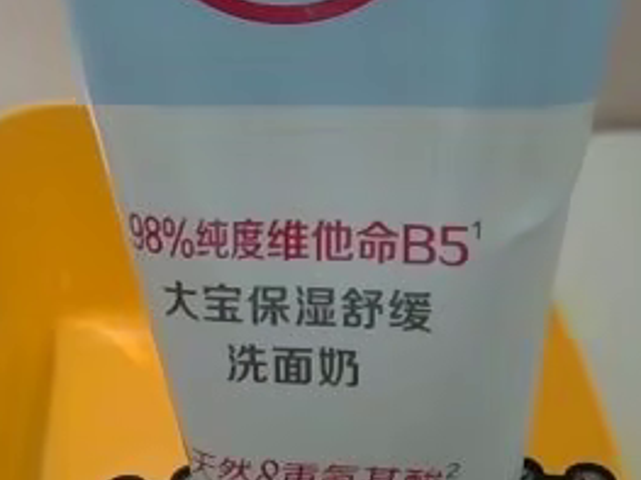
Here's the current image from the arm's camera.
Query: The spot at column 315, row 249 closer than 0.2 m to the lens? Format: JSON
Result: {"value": true}
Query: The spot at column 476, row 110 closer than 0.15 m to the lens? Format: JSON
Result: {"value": true}
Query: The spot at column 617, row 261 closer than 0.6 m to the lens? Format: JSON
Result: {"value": true}
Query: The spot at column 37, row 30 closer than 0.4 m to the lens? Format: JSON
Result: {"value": false}
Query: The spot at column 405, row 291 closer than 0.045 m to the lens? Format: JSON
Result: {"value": false}
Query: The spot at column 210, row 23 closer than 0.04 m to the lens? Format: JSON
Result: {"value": false}
